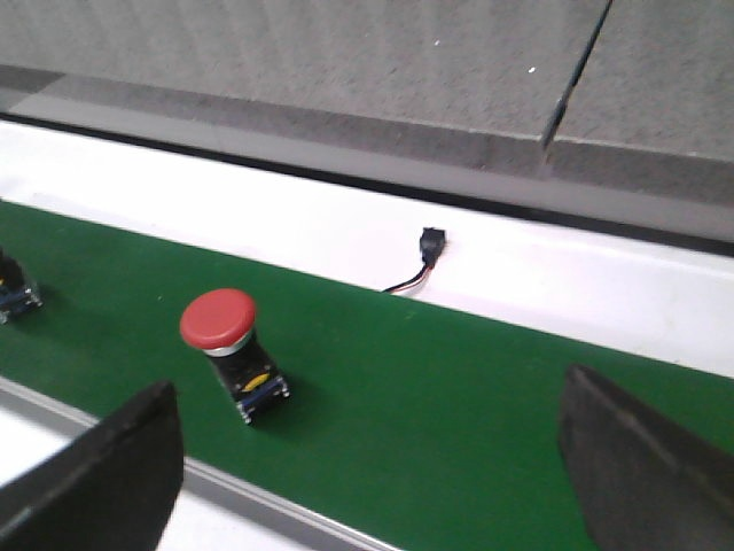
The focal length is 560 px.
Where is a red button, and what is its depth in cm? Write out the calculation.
Position in the image: (220, 316)
Endpoints: (180, 325), (254, 311)
Apparent span = √((254 - 180)² + (325 - 311)²) = 75 px
True span ≈ 3.5 cm
Depth = focal length × true span / apparent span = 560 × 3.5 / 75 = 26.1 cm
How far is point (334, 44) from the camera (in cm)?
60.6
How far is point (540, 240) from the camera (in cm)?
48.8
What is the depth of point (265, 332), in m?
0.366
